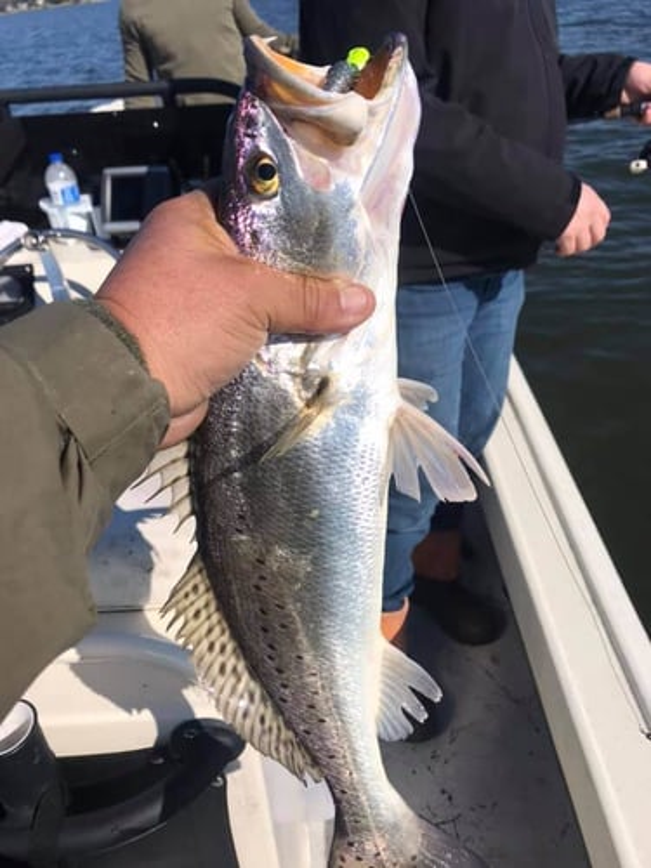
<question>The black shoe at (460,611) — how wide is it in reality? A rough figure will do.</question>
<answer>10 centimeters</answer>
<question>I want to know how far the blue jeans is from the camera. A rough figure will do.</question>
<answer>234 centimeters</answer>
